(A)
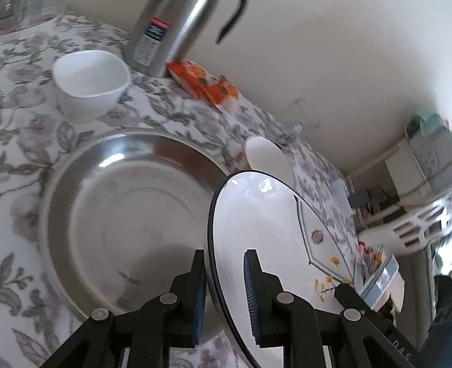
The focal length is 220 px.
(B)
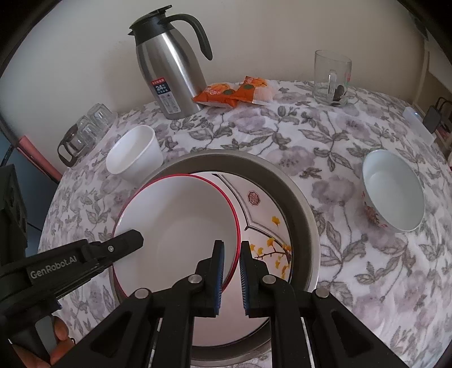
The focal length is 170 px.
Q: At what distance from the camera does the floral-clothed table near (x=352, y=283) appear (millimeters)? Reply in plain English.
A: Roughly 148 millimetres.
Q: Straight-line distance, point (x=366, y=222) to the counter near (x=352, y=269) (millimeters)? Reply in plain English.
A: The distance is about 65 millimetres.
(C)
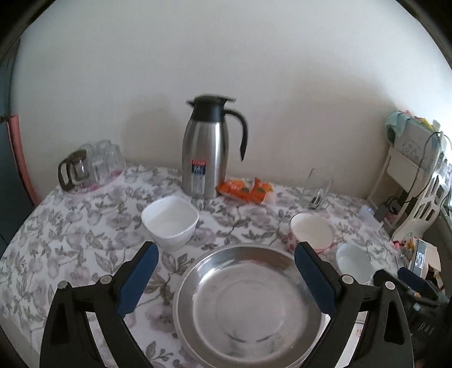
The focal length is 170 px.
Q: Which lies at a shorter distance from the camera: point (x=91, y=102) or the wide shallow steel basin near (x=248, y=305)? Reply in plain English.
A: the wide shallow steel basin near (x=248, y=305)
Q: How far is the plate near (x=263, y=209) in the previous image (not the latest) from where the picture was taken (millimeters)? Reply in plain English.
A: Roughly 167 millimetres.
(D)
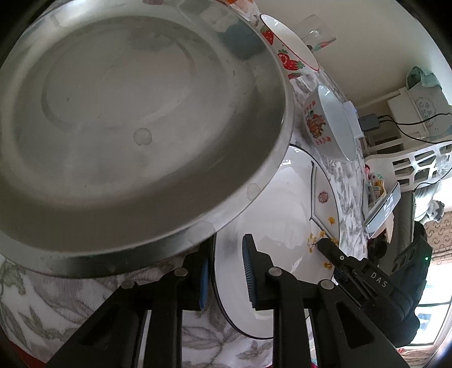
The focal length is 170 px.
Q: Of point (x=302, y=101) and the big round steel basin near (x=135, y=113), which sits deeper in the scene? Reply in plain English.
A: That would be point (x=302, y=101).
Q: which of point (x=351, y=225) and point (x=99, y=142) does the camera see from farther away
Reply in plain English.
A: That's point (x=351, y=225).
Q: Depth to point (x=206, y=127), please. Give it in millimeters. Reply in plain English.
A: Around 102 millimetres.
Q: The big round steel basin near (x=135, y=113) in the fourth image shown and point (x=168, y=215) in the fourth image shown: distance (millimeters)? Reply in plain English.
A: Looks like 65 millimetres.
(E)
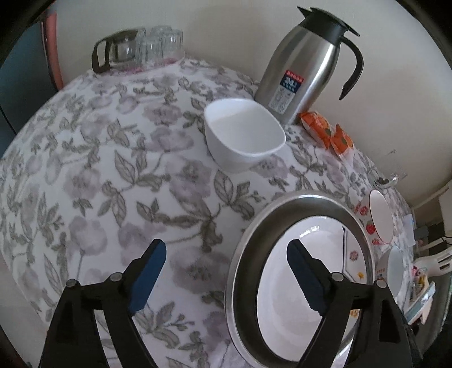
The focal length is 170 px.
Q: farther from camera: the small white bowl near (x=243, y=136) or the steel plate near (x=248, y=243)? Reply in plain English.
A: I think the small white bowl.
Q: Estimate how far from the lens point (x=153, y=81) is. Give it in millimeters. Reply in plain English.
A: Maybe 311 millimetres.
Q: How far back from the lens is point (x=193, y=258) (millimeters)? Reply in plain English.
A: 191 millimetres, roughly.
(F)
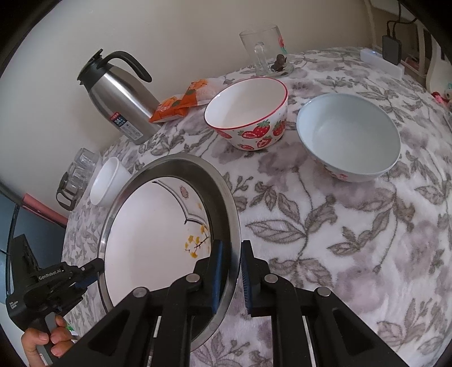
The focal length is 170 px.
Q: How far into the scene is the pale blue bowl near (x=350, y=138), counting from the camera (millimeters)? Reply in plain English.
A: Its depth is about 157 millimetres.
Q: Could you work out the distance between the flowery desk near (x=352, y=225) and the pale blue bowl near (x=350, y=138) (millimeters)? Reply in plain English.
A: Around 100 millimetres, point to point.
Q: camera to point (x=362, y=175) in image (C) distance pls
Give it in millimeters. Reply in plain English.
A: That's 587 millimetres.
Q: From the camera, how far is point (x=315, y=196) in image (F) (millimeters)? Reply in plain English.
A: Maybe 167 millimetres.
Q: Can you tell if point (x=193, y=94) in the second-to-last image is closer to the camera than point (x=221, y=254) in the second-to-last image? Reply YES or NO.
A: NO
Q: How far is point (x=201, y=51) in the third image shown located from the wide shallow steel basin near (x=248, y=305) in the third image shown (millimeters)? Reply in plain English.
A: About 649 millimetres.
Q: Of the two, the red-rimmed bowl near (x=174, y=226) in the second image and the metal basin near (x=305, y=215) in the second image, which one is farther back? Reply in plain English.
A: That would be the red-rimmed bowl.
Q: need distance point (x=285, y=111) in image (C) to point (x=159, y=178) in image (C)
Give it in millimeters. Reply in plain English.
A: My estimate is 465 millimetres.
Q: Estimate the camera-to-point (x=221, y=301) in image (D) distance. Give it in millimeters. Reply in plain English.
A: About 96 millimetres from the camera.
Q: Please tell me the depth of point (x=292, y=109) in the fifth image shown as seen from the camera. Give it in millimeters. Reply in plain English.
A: 306 millimetres or so.
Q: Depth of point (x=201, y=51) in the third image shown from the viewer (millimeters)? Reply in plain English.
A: It's roughly 397 millimetres from the lens.
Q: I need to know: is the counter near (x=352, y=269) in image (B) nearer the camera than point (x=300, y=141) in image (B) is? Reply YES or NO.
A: YES
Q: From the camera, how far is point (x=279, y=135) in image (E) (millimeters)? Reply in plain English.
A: Estimated at 231 millimetres.
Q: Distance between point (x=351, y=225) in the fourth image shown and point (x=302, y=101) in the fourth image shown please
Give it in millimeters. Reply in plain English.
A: Close to 254 millimetres.
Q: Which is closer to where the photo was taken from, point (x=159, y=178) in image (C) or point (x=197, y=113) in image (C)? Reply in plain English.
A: Point (x=197, y=113) in image (C) sits closer.
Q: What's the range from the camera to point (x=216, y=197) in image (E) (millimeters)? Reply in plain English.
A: Looks like 230 millimetres.
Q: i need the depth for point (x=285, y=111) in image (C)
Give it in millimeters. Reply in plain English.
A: Approximately 493 millimetres.
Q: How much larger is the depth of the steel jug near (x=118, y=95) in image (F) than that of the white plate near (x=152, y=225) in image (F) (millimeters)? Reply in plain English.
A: Roughly 76 millimetres.
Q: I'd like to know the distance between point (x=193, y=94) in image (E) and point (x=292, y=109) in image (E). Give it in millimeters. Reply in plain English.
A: Just about 206 millimetres.
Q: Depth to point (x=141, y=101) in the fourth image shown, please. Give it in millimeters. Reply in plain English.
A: Depth: 83 millimetres.
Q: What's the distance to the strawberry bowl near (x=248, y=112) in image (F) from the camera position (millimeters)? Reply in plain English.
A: Maybe 262 millimetres.
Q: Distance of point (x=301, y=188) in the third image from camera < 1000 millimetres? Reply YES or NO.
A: YES
